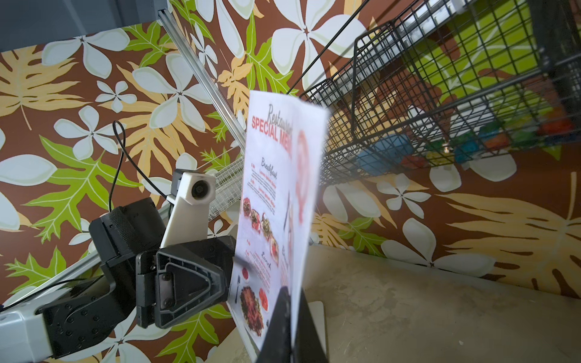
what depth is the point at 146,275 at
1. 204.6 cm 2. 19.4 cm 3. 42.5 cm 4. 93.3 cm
2

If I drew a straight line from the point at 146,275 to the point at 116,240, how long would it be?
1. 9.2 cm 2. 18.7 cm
1

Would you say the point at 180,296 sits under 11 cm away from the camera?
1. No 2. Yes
1

